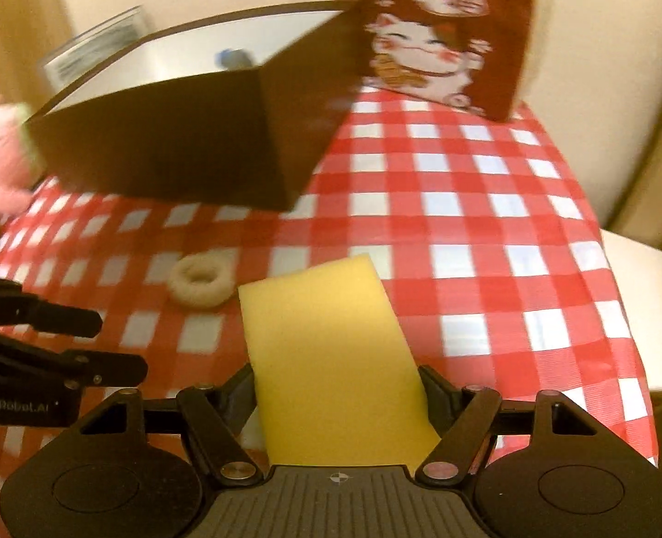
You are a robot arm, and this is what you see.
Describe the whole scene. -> A black gripper holds a flat yellow block over a table with a red-and-white checked cloth. A small beige ring lies nearby, and part of another black gripper shows at the left. Behind them are a dark open box with a white inside and a red item printed with a cartoon lucky cat.
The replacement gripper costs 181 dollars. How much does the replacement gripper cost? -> 181 dollars
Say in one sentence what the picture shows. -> A black robot gripper grasps a yellow block above a checked tablecloth, with an open box and a red item with a cat picture behind it.
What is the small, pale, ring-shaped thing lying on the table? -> A small beige ring
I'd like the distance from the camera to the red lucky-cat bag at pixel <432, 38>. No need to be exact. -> 29 centimetres
